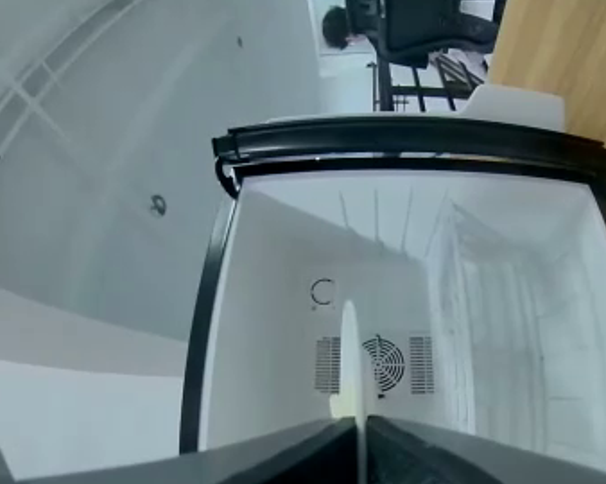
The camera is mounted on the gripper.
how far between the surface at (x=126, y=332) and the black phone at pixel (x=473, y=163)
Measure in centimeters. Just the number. no black phone in view
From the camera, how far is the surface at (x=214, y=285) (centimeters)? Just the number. 25.9
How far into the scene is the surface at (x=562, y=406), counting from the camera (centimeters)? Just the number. 20.0
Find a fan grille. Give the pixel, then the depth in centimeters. (x=380, y=363), 35.5 centimetres
